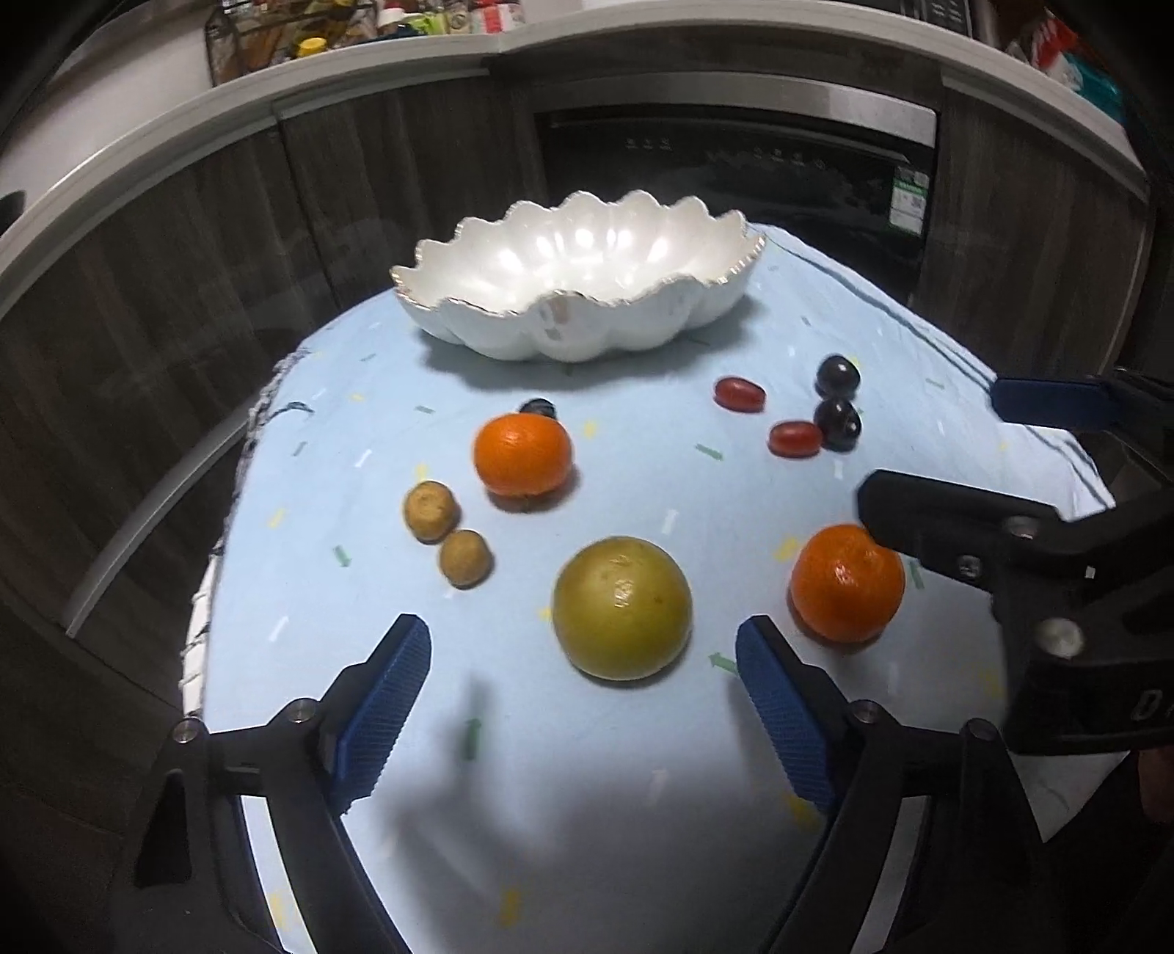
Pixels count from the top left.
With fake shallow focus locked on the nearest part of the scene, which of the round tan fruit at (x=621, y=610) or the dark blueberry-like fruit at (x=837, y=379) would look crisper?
the round tan fruit
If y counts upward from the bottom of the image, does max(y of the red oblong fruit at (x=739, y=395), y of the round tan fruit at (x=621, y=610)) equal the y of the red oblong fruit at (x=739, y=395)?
yes
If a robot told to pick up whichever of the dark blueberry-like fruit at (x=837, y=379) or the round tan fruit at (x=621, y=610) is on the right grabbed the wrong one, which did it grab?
the round tan fruit
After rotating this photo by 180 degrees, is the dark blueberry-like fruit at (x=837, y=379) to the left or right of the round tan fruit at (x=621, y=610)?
left
